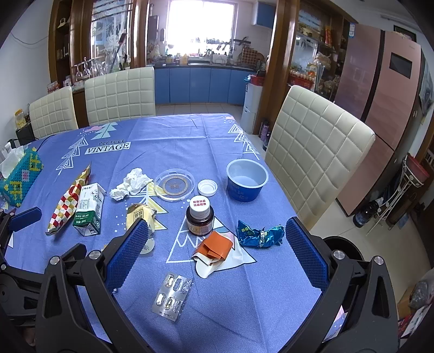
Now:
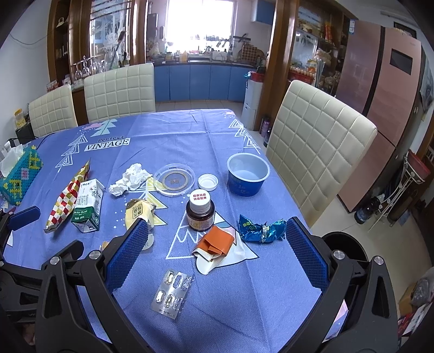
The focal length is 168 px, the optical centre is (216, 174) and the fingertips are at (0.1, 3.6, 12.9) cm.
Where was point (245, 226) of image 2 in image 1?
[243, 232]
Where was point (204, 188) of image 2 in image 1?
[203, 193]
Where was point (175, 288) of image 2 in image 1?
[175, 291]
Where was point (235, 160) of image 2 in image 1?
[234, 165]
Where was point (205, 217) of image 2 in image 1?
[205, 223]
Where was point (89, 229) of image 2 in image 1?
[91, 233]
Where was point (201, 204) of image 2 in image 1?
[201, 210]
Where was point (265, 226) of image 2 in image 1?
[263, 232]
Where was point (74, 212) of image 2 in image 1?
[76, 216]
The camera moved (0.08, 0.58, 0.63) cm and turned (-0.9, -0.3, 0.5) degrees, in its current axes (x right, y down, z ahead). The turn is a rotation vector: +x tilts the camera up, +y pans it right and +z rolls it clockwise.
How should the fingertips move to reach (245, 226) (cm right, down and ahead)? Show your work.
Same point in image 1: (243, 232)
Lens distortion: small
With the camera's turn undone = (243, 232) rotated by (0.9, 0.3, -0.5) degrees = (244, 229)
Parallax in y = 229 − 226 = 3 px, too small to triangulate
Depth ≈ 25.8 cm
Right of the camera ≈ 4.7 cm
Down from the camera ≈ 8.4 cm
From the fingertips = (right, down, depth) − fingertips = (4.7, 8.4, 25.8) − (0.1, 3.6, 12.9) = (4.6, 4.8, 12.9) cm
Is that point where the fingertips would close? no
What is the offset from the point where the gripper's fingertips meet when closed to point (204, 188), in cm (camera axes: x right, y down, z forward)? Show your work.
Same point in image 1: (203, 193)
Lens distortion: small
With the camera's turn undone = (203, 193) rotated by (0.9, 0.3, -0.5) degrees = (204, 190)
Parallax in y = 190 − 188 = 2 px, too small to triangulate
Depth ≈ 33.1 cm
Right of the camera = (x − centre x) × depth ÷ focal length = (204 − 216) × 33.1 ÷ 168 = -2.4 cm
Down from the camera = (y − centre y) × depth ÷ focal length = (188 − 174) × 33.1 ÷ 168 = 2.8 cm
From the fingertips = (right, down, depth) − fingertips = (-2.4, 2.8, 33.1) − (0.1, 3.6, 12.9) = (-2.5, -0.8, 20.2) cm
Is that point where the fingertips would close? no
